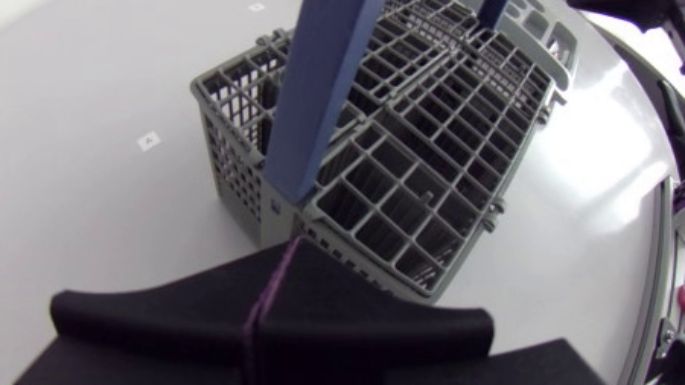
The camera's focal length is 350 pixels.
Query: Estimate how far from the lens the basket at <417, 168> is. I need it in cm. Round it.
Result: 16 centimeters
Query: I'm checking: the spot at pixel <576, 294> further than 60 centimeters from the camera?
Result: nope
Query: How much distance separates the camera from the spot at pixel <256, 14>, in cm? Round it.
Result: 37 centimeters
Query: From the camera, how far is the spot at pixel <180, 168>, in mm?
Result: 257 millimeters
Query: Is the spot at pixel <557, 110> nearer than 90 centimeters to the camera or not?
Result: yep
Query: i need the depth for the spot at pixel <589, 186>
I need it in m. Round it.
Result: 0.36 meters
